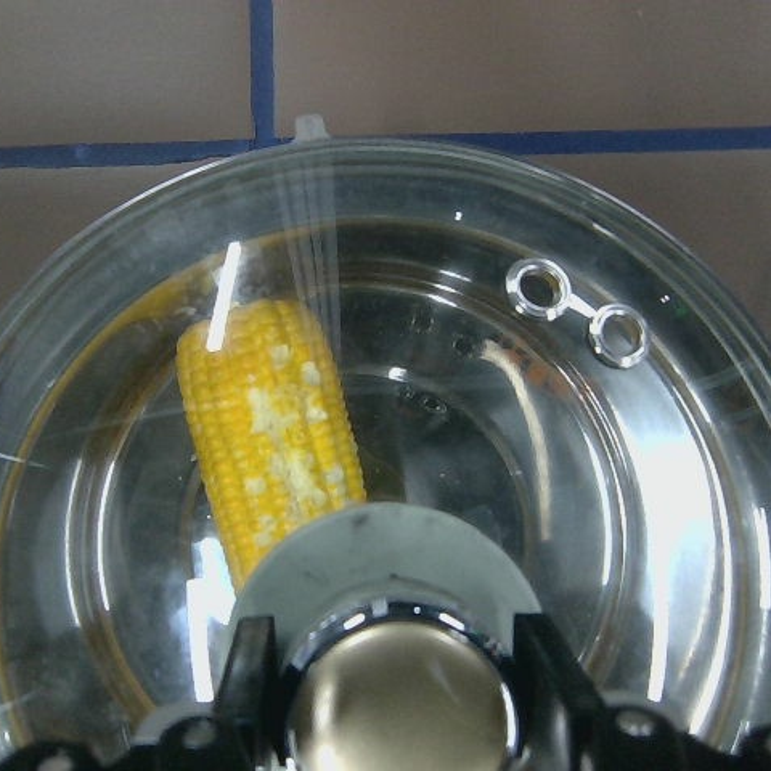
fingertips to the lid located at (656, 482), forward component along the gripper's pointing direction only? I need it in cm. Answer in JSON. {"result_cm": 8.2}
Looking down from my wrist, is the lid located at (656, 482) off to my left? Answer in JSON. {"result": false}
